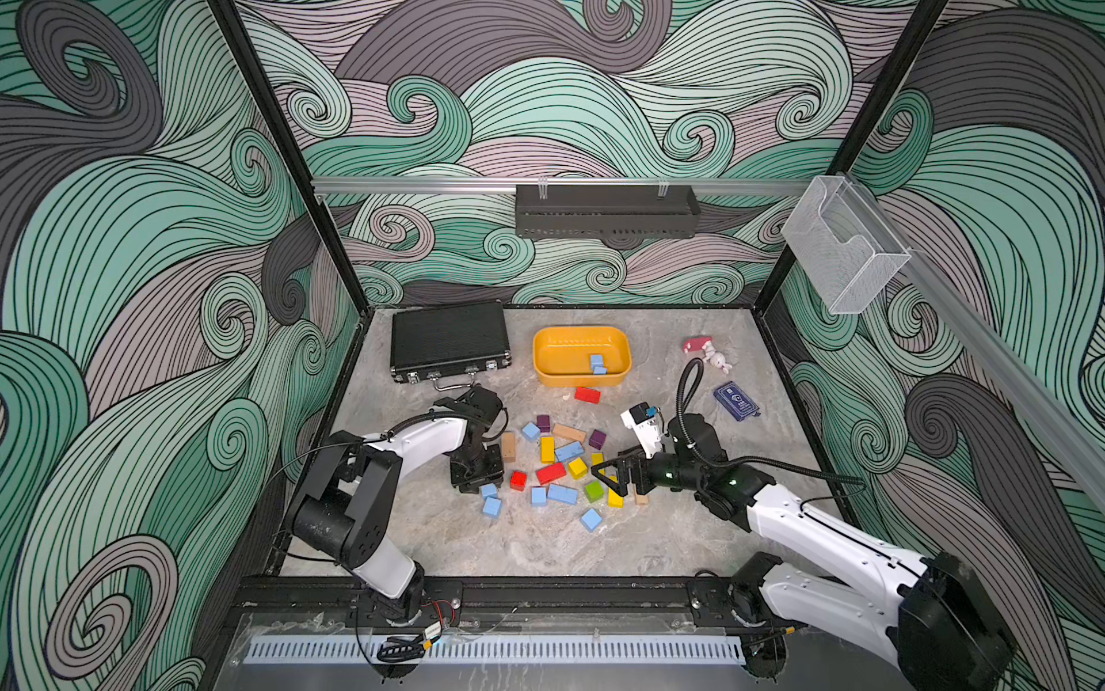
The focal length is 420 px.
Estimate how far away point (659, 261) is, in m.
1.17
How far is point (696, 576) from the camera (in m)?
0.76
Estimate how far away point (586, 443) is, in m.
0.96
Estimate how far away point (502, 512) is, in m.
0.86
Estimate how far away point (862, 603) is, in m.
0.52
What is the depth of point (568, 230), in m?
1.06
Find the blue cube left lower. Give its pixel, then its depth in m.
(492, 507), 0.840 m
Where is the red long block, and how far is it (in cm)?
(555, 471), 91.1 cm
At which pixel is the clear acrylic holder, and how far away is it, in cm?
(842, 243), 80.2 cm
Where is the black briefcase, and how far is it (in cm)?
(416, 341), 106.8 cm
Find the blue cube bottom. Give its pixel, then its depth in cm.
(591, 520), 82.4 cm
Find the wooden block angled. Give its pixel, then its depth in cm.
(559, 429), 97.6 cm
